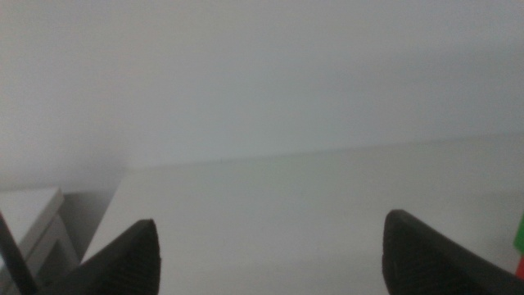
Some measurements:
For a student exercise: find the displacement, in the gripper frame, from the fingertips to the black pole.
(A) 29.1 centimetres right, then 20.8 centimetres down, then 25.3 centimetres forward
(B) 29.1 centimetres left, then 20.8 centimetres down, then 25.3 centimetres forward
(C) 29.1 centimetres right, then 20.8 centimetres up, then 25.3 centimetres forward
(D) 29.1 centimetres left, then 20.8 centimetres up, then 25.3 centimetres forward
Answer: (B) 29.1 centimetres left, then 20.8 centimetres down, then 25.3 centimetres forward
